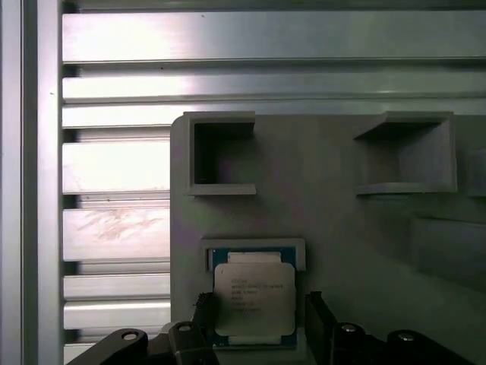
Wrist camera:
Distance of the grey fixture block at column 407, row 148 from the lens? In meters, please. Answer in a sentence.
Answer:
Looking through the camera, the grey fixture block at column 407, row 148 is about 0.168 m away.
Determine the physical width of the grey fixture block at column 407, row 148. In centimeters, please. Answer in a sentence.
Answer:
The breadth of the grey fixture block at column 407, row 148 is about 4.8 cm.
